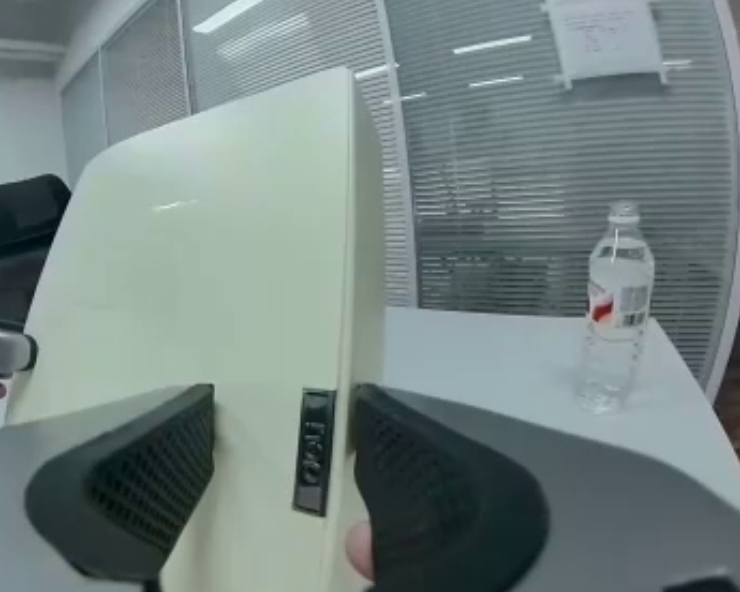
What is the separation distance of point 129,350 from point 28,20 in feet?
13.72

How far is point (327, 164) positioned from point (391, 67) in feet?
3.66

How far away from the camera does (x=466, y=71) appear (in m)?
0.89

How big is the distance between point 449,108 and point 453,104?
19 mm

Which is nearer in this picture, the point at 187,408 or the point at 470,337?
the point at 187,408

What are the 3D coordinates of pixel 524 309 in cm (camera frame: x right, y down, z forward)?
(52.0, 5.6, 110.6)

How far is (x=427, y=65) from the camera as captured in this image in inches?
36.13

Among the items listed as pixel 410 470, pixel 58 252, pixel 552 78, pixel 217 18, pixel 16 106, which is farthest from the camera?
pixel 16 106

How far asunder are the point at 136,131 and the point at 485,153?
6.778ft

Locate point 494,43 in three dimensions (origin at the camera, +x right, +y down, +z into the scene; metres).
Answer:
(0.427, -0.740, 0.825)

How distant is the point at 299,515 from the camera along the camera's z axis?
8.8 cm

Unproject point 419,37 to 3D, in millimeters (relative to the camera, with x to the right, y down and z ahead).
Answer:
(209, -832, 888)

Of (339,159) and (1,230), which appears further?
(1,230)

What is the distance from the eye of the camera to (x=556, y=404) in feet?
1.25

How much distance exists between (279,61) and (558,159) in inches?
43.45

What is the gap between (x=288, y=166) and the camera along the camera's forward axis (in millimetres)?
106

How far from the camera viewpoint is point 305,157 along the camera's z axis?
0.11 m

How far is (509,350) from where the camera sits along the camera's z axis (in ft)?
1.67

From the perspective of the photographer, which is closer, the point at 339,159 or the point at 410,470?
the point at 410,470

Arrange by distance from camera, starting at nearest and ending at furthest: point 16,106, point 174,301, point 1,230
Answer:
1. point 174,301
2. point 1,230
3. point 16,106

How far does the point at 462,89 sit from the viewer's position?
915mm

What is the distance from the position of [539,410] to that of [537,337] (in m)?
0.18

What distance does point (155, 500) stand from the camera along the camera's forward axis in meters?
0.06
